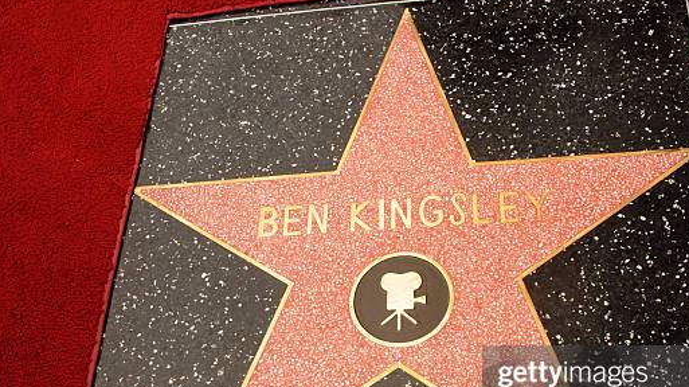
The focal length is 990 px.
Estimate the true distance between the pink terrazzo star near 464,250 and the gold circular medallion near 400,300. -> 0.12 metres
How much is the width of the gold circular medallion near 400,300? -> 0.15 metres
